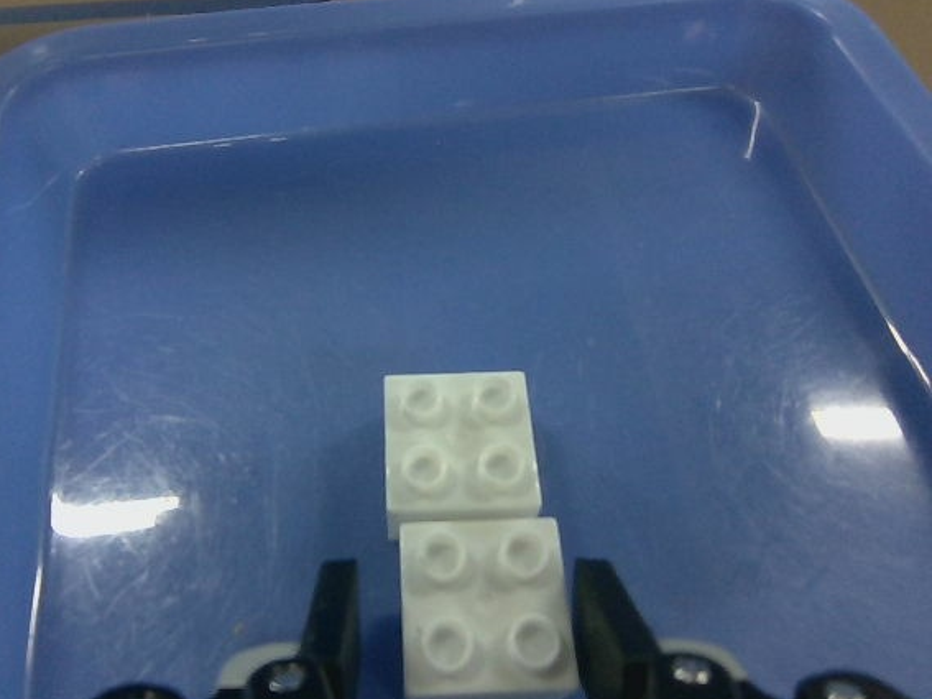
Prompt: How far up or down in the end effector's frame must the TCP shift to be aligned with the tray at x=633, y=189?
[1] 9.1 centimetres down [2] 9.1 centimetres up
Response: 2

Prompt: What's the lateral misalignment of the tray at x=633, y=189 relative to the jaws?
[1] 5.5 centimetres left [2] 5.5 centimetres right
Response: 2

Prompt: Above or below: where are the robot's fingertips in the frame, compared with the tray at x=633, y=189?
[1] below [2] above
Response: 1

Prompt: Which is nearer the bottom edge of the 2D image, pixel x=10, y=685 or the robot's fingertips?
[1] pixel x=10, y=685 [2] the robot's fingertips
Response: 1

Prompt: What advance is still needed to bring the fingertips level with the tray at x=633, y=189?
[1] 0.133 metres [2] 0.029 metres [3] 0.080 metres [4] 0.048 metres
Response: 3

